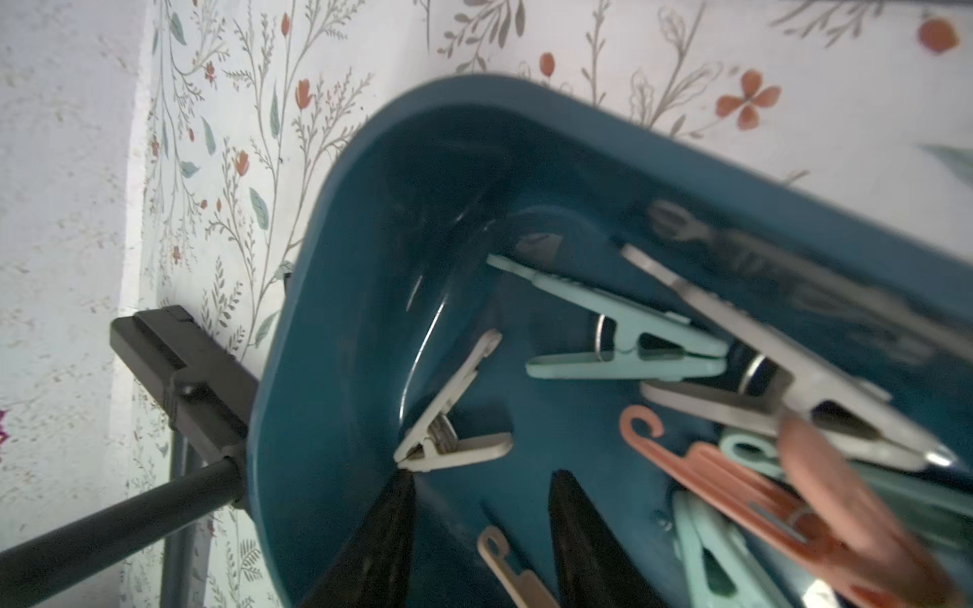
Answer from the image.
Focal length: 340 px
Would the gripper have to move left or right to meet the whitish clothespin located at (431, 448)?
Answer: left
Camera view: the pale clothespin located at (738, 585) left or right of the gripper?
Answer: right
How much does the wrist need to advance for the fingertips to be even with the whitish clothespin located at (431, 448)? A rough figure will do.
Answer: ~4 cm
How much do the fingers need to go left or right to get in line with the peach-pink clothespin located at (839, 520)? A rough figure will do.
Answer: 8 cm to the right
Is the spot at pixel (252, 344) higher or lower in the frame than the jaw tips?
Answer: higher
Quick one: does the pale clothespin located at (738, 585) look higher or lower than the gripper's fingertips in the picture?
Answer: lower
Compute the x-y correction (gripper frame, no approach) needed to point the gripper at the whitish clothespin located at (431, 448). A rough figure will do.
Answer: 2 cm to the left, then 3 cm down
